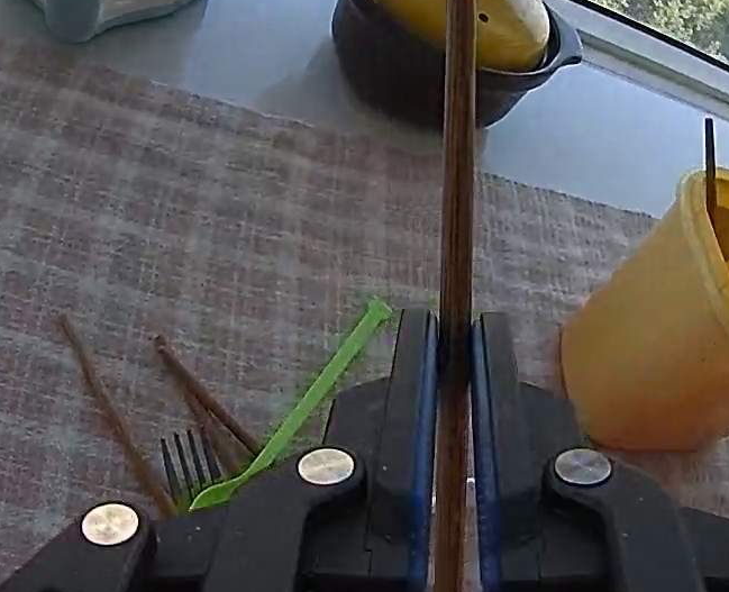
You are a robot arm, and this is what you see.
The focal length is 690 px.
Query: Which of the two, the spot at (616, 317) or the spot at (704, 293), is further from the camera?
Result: spot at (616, 317)
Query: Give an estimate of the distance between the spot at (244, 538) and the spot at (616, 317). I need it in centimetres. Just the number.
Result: 31.1
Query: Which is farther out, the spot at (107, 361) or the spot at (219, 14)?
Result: spot at (219, 14)
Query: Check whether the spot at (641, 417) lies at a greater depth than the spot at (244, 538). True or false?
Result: true
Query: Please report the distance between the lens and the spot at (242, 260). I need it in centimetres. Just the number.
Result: 36.0
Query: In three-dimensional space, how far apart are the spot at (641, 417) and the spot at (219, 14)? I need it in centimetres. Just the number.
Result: 38.0
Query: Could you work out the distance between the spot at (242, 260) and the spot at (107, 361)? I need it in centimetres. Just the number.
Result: 9.3
